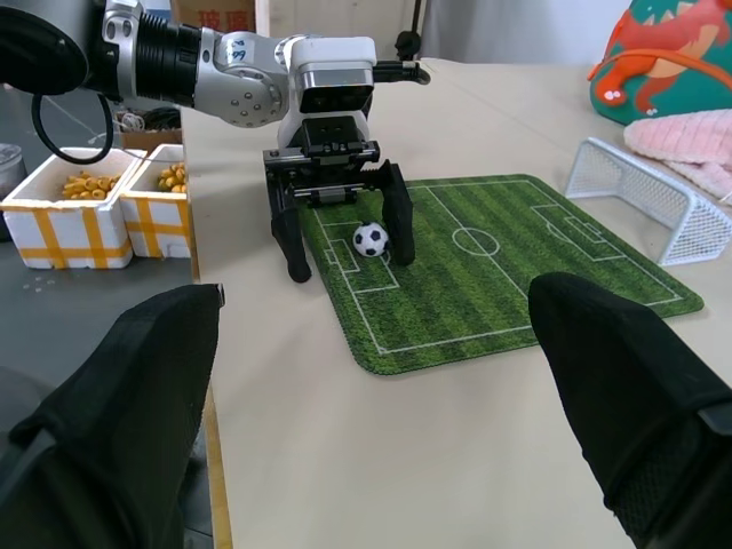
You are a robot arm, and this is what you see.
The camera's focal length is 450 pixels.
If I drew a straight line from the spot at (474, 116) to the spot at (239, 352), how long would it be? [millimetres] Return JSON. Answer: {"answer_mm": 450}
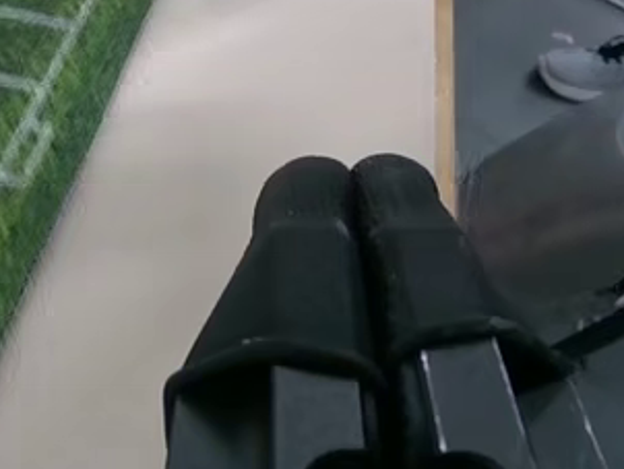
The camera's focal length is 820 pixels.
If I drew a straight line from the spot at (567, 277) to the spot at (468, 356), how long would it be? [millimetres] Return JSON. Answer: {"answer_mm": 365}
